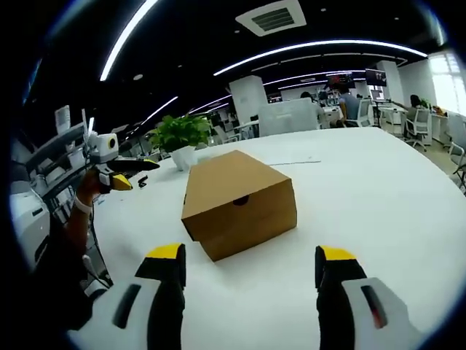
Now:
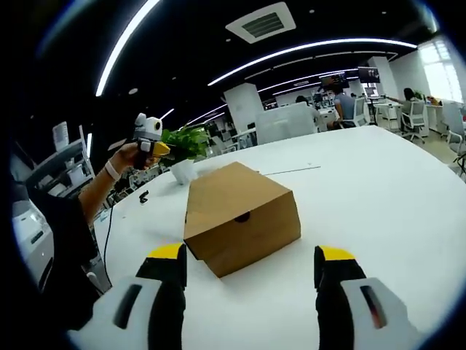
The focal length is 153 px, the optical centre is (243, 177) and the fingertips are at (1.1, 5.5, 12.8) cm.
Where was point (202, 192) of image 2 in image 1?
[202, 177]
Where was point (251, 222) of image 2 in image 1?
[249, 207]
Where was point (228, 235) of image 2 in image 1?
[226, 217]
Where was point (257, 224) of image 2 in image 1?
[254, 209]
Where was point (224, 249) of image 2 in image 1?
[221, 231]
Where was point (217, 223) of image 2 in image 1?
[215, 204]
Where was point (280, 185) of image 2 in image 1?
[279, 173]
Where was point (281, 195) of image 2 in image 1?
[280, 181]
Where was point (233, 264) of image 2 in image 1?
[229, 248]
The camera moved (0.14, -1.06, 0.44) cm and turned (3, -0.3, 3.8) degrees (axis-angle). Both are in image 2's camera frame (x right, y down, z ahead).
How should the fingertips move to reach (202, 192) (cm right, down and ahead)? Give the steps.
In image 1: (202, 177)
Lens distortion: small
Corrected for the turn = (202, 177) rotated by (-3, 0.3, -3.8) degrees = (203, 188)
Shift in y = 188 - 192 = -4 px, too small to triangulate
Estimated depth ~ 32.4 cm
Right of the camera ~ -9.0 cm
Down from the camera ~ 3.3 cm
From the fingertips = (right, down, depth) - fingertips = (-9.0, 3.3, 32.4) - (1.1, 5.5, 12.8) = (-10.1, -2.2, 19.6) cm
Between the fingers? no
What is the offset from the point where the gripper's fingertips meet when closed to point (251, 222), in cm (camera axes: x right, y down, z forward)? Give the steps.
In image 1: (249, 207)
Lens distortion: small
Corrected for the turn = (249, 207) rotated by (-3, 0.3, -3.8) degrees = (252, 215)
Shift in y = 215 - 222 = -7 px, too small to triangulate
Estimated depth ~ 19.8 cm
Right of the camera ~ 1.0 cm
Down from the camera ~ 6.0 cm
From the fingertips = (right, down, depth) - fingertips = (1.0, 6.0, 19.8) - (1.1, 5.5, 12.8) = (-0.1, 0.5, 7.0) cm
Between the fingers? no
